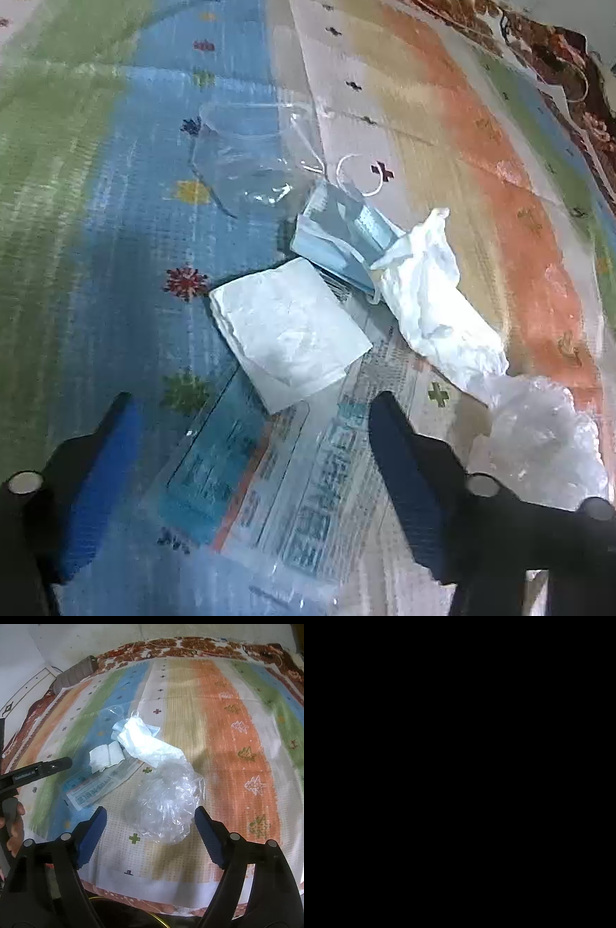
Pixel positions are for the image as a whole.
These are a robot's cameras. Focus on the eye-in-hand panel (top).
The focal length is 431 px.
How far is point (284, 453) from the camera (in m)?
0.18
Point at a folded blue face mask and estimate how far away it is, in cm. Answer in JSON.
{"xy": [344, 239], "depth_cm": 22.6}
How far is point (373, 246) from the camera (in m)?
0.21
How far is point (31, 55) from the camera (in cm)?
26.0
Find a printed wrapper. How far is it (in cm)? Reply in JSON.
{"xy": [292, 498], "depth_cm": 16.3}
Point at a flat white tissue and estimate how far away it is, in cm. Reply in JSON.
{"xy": [292, 329], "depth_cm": 20.1}
